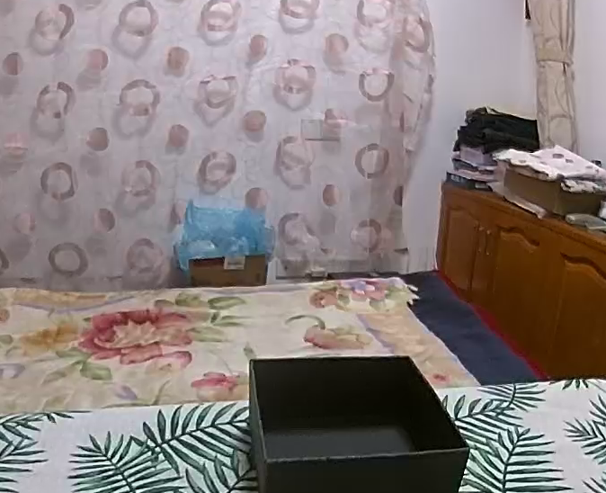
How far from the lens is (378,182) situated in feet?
7.762

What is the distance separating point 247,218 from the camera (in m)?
2.237

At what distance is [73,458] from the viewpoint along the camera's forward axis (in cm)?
36.1

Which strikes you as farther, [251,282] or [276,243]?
[276,243]

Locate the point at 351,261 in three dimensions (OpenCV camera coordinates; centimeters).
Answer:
(20.8, 6.2, 240.6)

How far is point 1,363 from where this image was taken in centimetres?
103.6

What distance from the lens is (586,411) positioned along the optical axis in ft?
1.529

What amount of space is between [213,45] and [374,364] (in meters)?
1.941

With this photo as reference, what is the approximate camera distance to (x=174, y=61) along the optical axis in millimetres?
2067

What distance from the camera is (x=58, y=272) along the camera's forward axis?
2094 mm

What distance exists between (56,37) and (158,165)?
676 mm

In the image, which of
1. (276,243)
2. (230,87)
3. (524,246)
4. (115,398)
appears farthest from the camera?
(276,243)

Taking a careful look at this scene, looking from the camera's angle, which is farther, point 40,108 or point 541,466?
point 40,108

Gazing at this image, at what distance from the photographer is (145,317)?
4.417 feet

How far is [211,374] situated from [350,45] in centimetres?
163.2

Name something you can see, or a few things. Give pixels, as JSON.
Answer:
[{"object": "black box", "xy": [355, 442]}]

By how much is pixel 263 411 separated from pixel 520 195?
5.980ft

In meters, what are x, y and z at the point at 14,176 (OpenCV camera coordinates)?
(-1.106, -0.326, 1.964)
